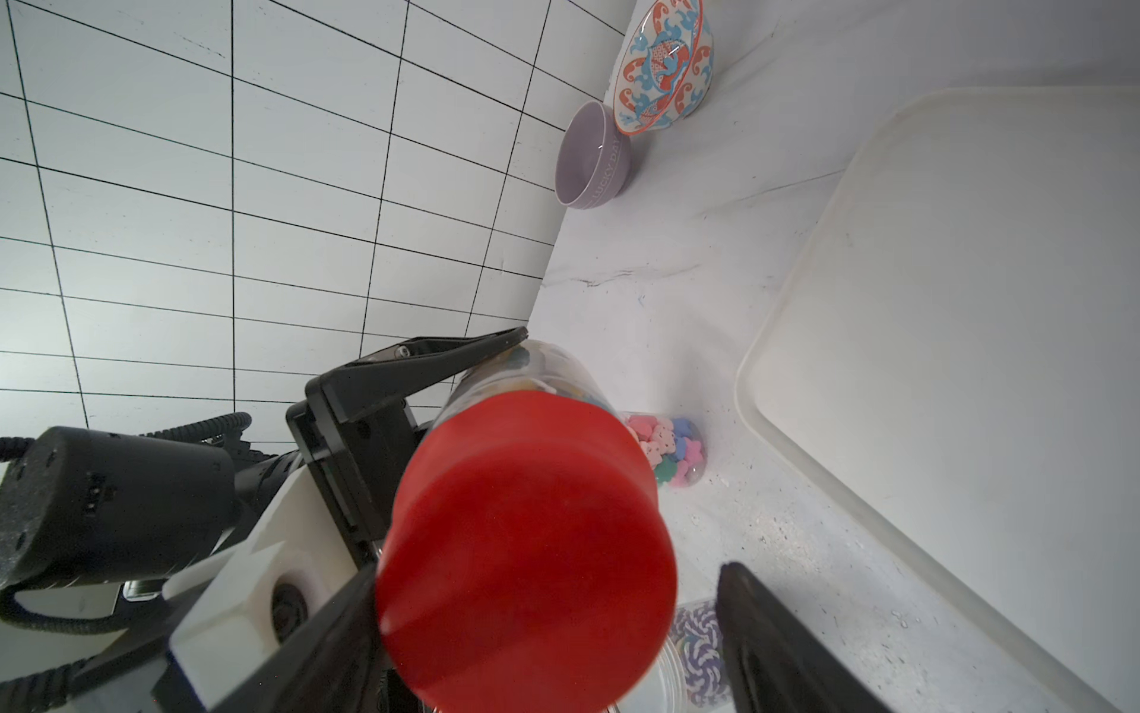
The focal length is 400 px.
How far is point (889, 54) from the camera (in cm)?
26.0
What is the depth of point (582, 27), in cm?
55.4
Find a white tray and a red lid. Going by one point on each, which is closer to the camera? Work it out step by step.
White tray: pixel (940, 375), depth ≈ 21.9 cm
Red lid: pixel (528, 575), depth ≈ 7.8 cm
Depths: 7.8 < 21.9
Answer: red lid
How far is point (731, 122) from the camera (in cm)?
36.7
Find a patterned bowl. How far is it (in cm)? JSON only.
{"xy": [667, 63], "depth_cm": 42.7}
